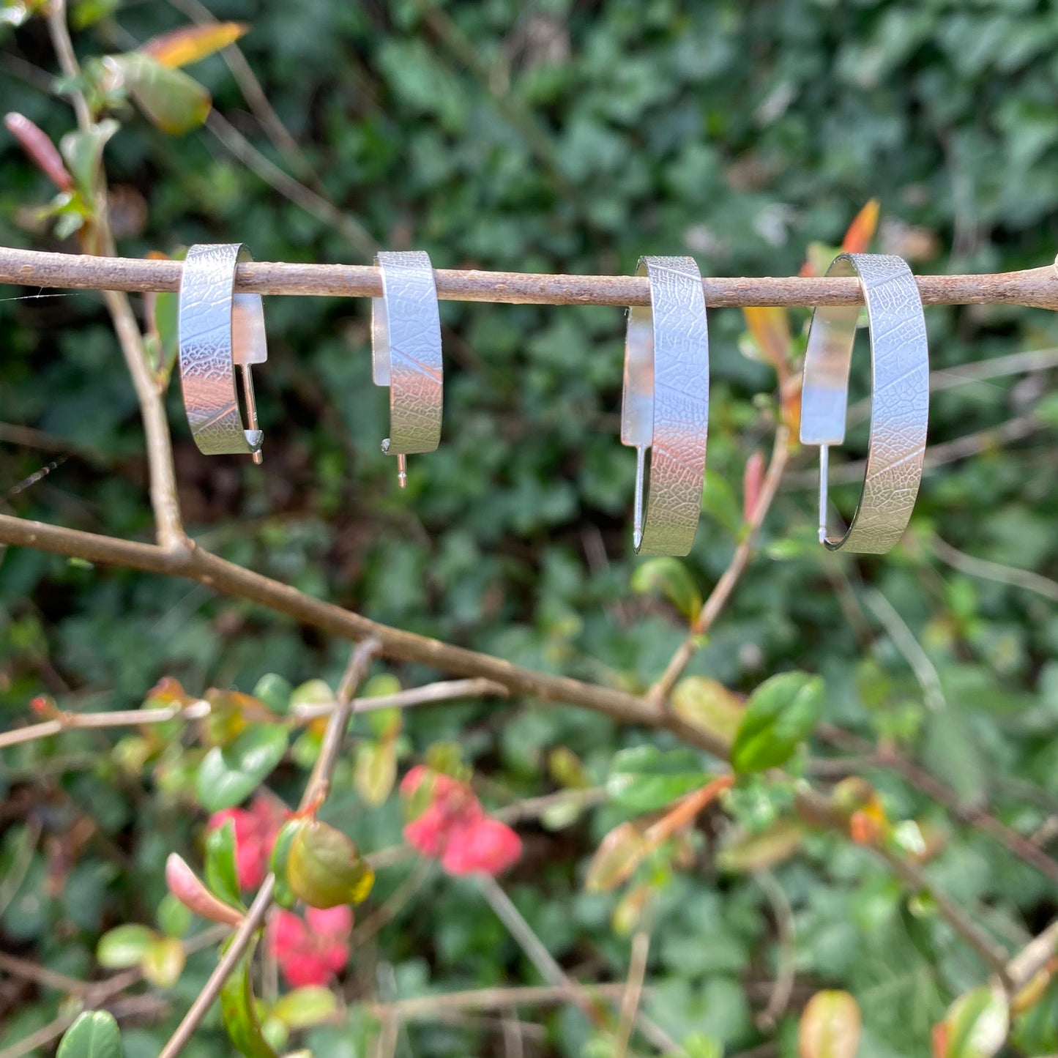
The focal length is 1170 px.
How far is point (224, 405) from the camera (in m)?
0.107
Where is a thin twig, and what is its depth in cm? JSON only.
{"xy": [727, 575], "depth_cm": 15.9}
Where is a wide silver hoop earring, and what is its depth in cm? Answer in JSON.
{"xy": [668, 403], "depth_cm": 10.6}
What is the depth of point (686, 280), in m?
0.108
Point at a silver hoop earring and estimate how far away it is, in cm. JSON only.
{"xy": [886, 396], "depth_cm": 10.7}
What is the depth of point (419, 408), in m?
0.107
